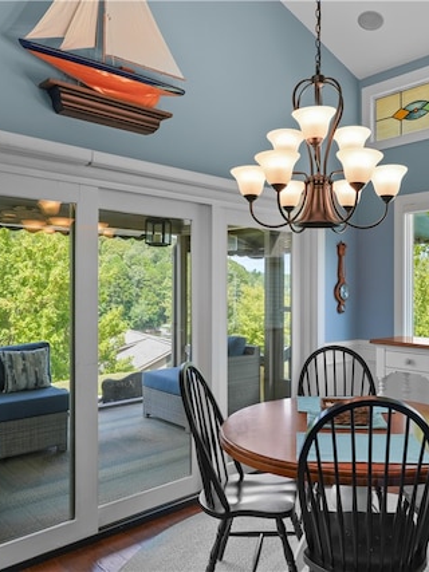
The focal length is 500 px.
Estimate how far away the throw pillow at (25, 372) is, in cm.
257.6
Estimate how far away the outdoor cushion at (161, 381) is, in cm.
315.2
